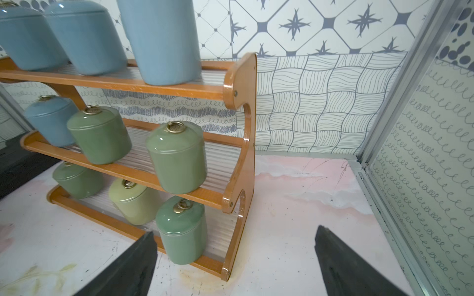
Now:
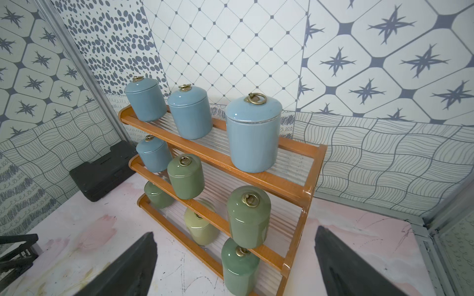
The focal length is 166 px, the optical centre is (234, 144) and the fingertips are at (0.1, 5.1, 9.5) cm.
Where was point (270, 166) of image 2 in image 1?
[192, 79]
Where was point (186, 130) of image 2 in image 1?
[82, 58]
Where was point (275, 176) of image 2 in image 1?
[197, 84]
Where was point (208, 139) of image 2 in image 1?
[122, 76]
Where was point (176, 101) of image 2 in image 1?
[56, 10]
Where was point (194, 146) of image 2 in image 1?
[99, 79]
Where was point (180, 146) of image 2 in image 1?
[78, 81]
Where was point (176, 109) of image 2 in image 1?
[57, 20]
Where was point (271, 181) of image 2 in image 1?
[189, 87]
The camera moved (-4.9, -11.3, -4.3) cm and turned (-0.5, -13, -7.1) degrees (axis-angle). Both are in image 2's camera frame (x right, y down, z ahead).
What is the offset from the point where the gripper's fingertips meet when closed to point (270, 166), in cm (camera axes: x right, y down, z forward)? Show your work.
In image 1: (192, 79)
Lens distortion: small
Without the rotation = (192, 79) rotated by (0.5, 13, 7.1) degrees = (239, 77)
Parallax in y = 77 − 166 = -89 px
Pixels from centre = 77 − 144 = -67 px
Depth = (focal length × move down − pixels from centre × move ahead) ÷ parallax = (166 × (-11.3) − (-67) × (-4.3)) ÷ (-89) = (-1875.8 − 288.1) ÷ (-89) = -2163.9 ÷ (-89) = 24.3 cm
Right of the camera ≈ 5.3 cm
Down from the camera ≈ 3.0 cm
From the fingertips = (right, down, depth) − fingertips = (5.3, 3.0, 24.3) − (0.1, 5.1, 9.5) = (5.2, -2.1, 14.8) cm
If I closed now, would that point be between the fingertips? no
